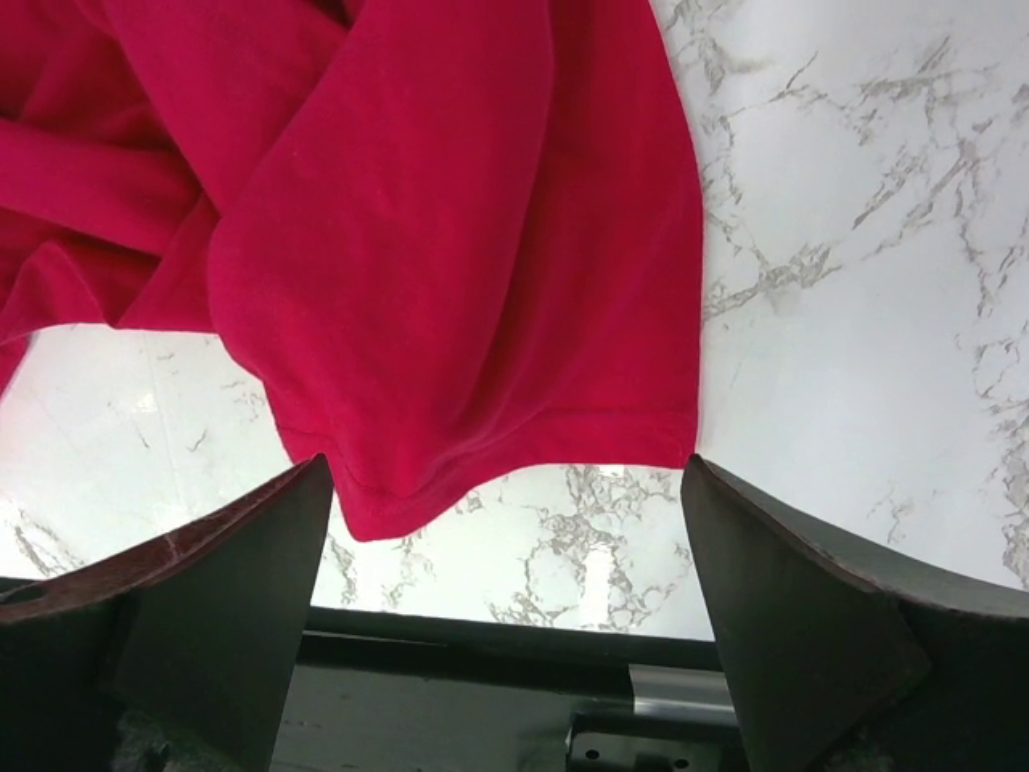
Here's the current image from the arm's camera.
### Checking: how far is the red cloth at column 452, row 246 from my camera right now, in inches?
approx. 6.6 inches

